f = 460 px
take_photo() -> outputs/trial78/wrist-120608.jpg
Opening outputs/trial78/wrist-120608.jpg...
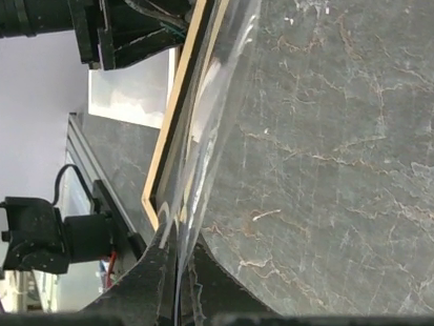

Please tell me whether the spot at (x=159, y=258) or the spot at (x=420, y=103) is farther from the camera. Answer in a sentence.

The farther one is the spot at (x=420, y=103).

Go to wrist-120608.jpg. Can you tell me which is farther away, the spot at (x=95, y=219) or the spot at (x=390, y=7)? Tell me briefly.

Looks like the spot at (x=95, y=219).

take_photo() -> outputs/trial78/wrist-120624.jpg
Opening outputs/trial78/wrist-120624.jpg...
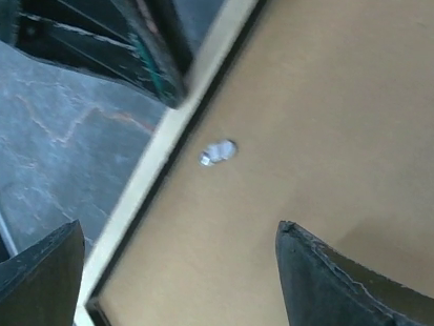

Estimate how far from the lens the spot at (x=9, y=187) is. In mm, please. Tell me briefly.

374 mm, roughly.

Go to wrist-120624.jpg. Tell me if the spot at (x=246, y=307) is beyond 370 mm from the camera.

No

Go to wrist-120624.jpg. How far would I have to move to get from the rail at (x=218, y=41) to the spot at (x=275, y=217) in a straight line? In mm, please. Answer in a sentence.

My estimate is 83 mm.

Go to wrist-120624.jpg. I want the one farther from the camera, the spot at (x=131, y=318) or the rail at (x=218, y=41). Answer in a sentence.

My answer is the spot at (x=131, y=318).

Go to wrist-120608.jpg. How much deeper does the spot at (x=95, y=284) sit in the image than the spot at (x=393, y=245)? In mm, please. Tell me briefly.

by 451 mm

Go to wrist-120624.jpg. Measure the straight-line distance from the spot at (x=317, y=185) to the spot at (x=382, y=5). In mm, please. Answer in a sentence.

That's roughly 70 mm.

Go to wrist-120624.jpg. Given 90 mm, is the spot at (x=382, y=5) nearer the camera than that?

No

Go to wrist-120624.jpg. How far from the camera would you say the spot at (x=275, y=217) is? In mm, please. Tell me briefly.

Maybe 193 mm.

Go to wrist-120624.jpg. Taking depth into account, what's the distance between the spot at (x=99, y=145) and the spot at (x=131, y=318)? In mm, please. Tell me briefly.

About 114 mm.

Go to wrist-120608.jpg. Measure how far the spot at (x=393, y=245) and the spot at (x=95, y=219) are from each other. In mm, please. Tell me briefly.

Looks like 432 mm.

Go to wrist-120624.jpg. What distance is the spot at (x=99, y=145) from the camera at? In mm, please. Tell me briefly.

295 mm, roughly.

